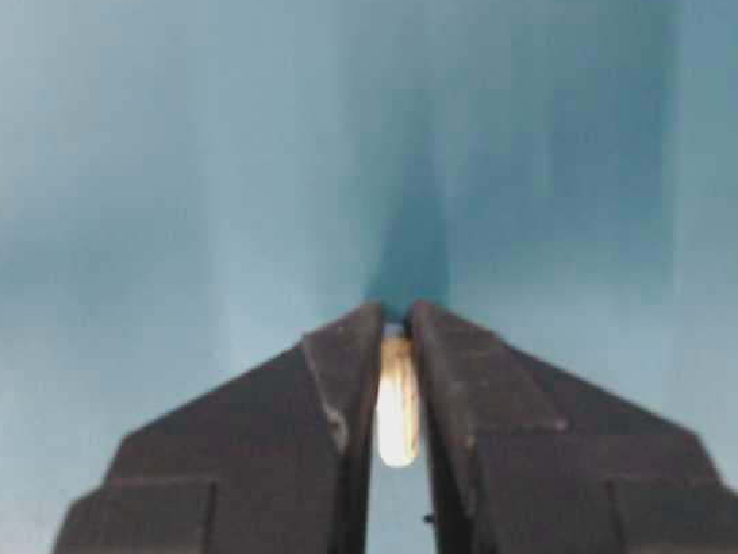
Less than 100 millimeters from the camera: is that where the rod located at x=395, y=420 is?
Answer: No
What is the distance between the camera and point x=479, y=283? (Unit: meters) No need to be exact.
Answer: About 0.15 meters
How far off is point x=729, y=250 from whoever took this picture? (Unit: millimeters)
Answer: About 149 millimeters
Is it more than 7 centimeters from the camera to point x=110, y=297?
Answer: Yes
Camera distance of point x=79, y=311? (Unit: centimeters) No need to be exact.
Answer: About 15 centimeters
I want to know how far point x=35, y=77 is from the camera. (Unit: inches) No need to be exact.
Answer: About 6 inches
